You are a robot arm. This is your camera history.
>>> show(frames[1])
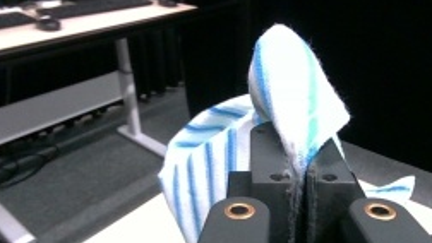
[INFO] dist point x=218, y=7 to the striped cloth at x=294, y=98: 1.55 m.
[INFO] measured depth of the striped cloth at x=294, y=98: 0.09 m.
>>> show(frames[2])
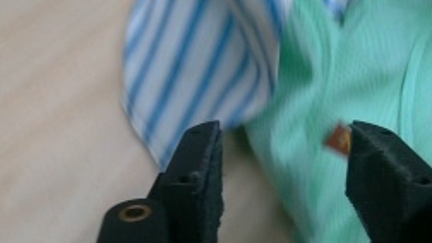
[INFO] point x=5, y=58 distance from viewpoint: 0.18 m.
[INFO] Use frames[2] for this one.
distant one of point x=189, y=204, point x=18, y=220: Point x=18, y=220.
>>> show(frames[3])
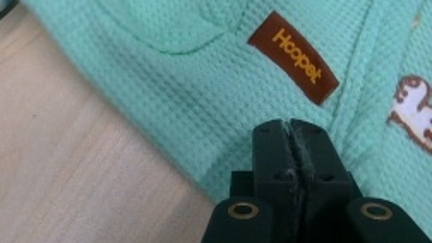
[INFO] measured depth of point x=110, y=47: 0.12 m.
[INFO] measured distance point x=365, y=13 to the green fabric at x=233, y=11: 0.05 m.
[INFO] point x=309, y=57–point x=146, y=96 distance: 0.05 m.
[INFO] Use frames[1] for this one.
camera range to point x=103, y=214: 1.62 m.
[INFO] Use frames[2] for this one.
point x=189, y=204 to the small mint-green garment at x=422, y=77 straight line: 0.14 m.
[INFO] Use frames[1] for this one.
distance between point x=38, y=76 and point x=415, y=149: 1.83 m.
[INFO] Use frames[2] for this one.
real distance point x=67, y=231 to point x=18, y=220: 0.02 m.
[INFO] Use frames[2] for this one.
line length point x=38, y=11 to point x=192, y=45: 0.08 m.
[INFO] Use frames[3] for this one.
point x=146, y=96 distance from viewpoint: 0.12 m.
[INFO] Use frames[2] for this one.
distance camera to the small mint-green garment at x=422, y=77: 0.17 m.
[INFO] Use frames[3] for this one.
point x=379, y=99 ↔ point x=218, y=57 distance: 0.05 m.
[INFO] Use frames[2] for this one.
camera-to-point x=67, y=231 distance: 0.15 m.
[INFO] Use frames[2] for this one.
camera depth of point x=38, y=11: 0.20 m.
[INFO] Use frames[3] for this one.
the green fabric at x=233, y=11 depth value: 0.13 m.
